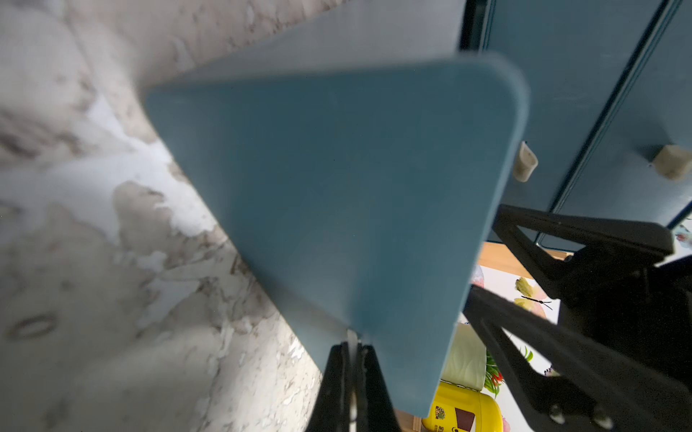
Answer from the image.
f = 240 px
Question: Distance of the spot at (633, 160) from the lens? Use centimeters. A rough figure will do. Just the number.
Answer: 15

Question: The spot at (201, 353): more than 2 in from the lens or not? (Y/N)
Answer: Y

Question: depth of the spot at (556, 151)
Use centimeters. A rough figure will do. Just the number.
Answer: 16

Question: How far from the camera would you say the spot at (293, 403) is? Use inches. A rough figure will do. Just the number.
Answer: 5

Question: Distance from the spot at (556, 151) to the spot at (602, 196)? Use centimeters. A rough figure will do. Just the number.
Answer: 5

